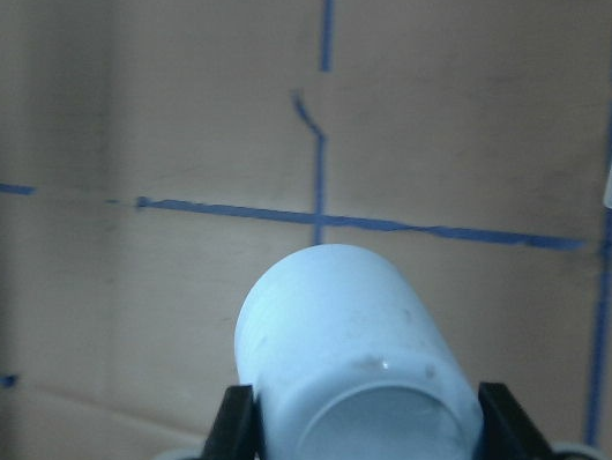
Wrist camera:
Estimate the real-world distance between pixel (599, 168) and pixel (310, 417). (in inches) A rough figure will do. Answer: About 15in
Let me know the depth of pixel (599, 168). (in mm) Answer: About 407mm
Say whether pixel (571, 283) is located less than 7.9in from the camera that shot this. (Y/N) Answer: N
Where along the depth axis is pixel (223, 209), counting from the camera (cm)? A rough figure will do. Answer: About 57cm
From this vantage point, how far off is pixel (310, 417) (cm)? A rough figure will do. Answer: About 12cm
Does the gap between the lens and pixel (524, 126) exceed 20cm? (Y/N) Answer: Y
